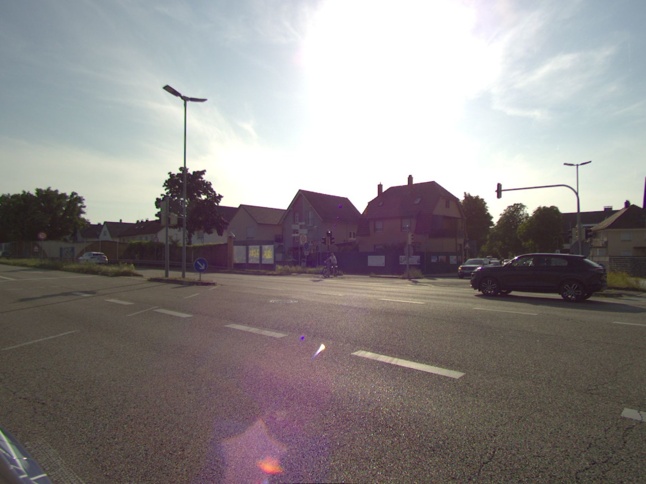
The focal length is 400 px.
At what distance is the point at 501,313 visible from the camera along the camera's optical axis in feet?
30.9

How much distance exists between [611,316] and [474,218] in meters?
52.0

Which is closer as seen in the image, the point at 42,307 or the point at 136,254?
the point at 42,307

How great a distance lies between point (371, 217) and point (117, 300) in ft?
134

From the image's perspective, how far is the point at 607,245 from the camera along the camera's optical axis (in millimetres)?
61147

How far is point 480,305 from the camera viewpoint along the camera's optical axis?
10892 mm

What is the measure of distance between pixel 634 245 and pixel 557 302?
202 feet

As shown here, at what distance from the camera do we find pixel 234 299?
11.6 metres

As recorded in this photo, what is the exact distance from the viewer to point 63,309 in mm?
9820

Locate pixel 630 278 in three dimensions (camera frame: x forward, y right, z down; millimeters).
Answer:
(11903, 9120, 1055)

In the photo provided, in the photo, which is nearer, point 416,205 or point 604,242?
point 416,205

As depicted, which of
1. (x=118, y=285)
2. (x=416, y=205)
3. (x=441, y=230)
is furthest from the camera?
(x=416, y=205)

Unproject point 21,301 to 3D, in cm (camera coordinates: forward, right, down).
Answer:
(1161, -863, 165)

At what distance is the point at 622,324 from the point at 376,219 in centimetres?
4200

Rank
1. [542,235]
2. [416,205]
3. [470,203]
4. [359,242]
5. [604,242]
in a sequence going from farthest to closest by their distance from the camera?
1. [542,235]
2. [604,242]
3. [470,203]
4. [359,242]
5. [416,205]

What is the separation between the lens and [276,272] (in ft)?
105

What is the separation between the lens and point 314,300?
36.9ft

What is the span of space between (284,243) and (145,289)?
46.9 metres

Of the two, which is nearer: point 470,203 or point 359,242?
point 359,242

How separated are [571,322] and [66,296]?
44.7 feet

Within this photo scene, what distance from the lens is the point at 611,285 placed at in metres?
12.3

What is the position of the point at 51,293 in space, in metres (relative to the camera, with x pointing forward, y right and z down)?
(13.38, -8.96, 1.67)

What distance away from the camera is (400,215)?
47555 mm
